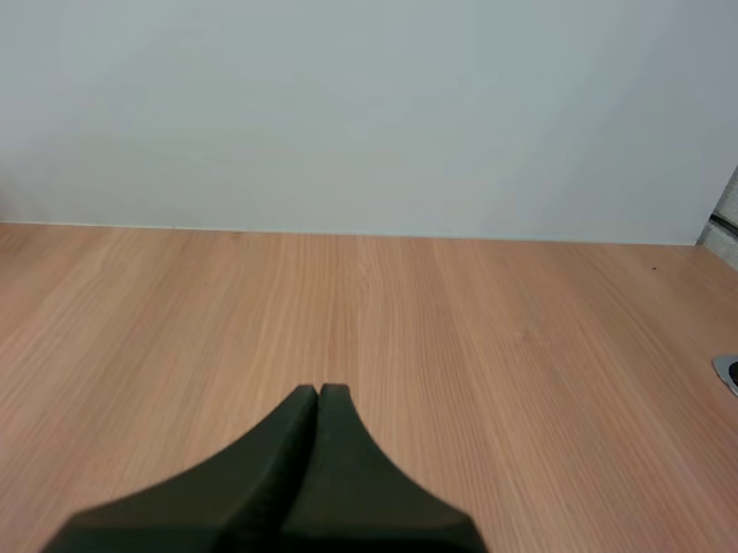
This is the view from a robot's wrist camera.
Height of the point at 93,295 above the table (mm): 0
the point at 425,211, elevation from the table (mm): 30
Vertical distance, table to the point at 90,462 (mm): 0
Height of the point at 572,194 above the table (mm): 58
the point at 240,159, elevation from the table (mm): 81
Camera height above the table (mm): 246
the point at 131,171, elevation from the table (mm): 64
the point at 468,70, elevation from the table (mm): 176
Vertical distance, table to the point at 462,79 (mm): 168
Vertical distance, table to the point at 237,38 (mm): 191
